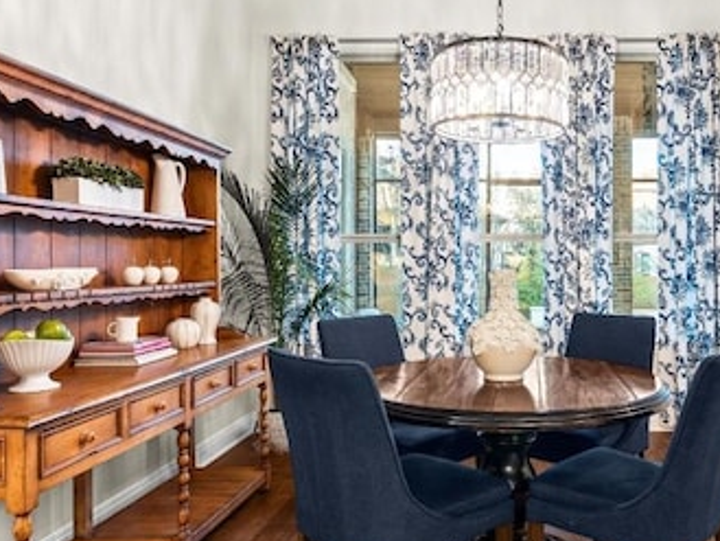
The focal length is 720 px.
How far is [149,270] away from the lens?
3.34 meters

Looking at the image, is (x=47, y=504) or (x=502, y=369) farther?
(x=47, y=504)

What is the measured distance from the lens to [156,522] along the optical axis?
337 cm

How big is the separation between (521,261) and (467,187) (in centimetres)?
66

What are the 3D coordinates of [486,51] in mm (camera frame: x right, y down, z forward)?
(514, -877, 2823)

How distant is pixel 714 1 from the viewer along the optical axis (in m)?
4.61

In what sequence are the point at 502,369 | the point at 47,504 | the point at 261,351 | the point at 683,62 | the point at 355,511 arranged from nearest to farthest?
the point at 355,511, the point at 502,369, the point at 47,504, the point at 261,351, the point at 683,62

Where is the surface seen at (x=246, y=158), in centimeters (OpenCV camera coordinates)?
(-74, -76, 511)

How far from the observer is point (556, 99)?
288 centimetres

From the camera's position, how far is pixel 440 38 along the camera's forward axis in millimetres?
4897

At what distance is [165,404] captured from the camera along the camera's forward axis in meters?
2.82

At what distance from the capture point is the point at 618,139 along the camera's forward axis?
16.0 feet

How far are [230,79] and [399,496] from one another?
3.58m

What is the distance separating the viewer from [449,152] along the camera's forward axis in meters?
4.85

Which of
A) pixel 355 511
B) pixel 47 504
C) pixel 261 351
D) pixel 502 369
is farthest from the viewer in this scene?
pixel 261 351

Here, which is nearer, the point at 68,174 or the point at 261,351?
the point at 68,174

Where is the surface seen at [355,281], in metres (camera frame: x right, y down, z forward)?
(0.00, 0.08, 5.26)

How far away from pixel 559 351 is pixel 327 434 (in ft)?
10.3

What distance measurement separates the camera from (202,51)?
176 inches

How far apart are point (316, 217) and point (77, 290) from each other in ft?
7.83

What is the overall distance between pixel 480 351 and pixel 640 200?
114 inches

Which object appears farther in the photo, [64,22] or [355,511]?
[64,22]

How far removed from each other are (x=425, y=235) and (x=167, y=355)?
2.23 m
